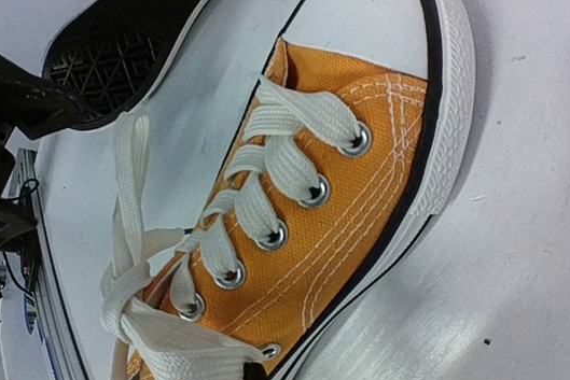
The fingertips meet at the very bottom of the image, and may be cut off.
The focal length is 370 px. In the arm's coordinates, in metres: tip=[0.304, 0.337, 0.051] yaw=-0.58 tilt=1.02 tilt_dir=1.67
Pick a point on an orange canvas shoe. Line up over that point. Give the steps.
Orange canvas shoe: pixel (343, 162)
Where the gripper would land: (351, 347)
Error right in the image ≈ 0.027 m, ignoring height (the point only appears left of the landing spot because of the viewpoint)
Error up in the image ≈ 0.055 m
Image right, in the arm's axes = (cos(yaw), sin(yaw)) = (cos(-0.58), sin(-0.58)) = (0.836, -0.548)
Image up, in the arm's axes = (-sin(yaw), cos(yaw)) = (0.548, 0.836)
Move = error right * image right + error up * image up = 0.027 * (0.836, -0.548) + 0.055 * (0.548, 0.836) = (0.053, 0.031) m
Goal = tip + move = (0.304, 0.337) + (0.053, 0.031) = (0.357, 0.368) m
Length of the move = sqrt(0.053^2 + 0.031^2) = 0.061 m
Already lined up (within 0.02 m)? 0.061 >= 0.02, so no
